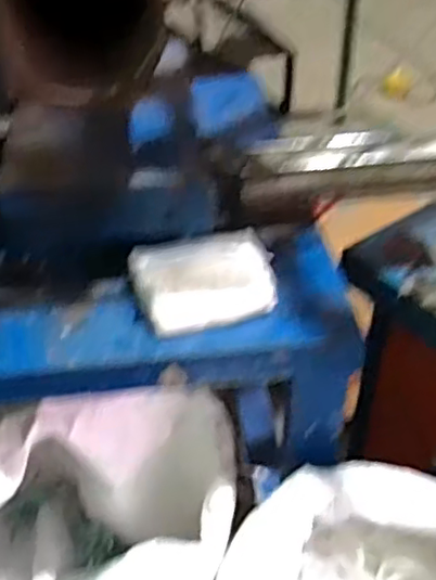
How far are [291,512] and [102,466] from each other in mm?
218

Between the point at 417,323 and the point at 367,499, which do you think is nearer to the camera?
the point at 367,499

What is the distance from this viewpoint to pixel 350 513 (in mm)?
734

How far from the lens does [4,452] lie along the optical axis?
72.4cm

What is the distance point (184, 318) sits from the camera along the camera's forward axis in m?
0.663

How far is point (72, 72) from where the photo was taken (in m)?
0.685

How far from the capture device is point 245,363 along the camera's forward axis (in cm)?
67.4

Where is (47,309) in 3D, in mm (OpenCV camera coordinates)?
(-168, 19, 689)

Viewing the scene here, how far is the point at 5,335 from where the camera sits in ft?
2.173

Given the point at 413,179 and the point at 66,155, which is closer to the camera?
the point at 66,155

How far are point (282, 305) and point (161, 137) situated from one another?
0.213 meters

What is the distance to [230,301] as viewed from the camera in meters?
0.675

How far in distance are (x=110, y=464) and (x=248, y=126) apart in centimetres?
47.3

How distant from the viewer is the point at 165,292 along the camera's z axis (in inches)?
25.97

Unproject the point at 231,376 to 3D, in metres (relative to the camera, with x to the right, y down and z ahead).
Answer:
(0.013, 0.083, 0.675)

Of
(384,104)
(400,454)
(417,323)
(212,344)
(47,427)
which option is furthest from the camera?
(384,104)

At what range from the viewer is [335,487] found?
732mm

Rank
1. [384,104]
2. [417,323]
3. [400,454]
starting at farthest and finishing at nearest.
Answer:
[384,104] > [400,454] > [417,323]

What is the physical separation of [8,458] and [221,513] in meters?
0.247

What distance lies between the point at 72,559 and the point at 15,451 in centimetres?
33.1

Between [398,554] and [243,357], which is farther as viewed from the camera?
[398,554]

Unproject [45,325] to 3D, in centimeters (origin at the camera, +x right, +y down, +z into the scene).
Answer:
(-16.6, 3.4, 67.4)

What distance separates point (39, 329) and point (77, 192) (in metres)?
0.136
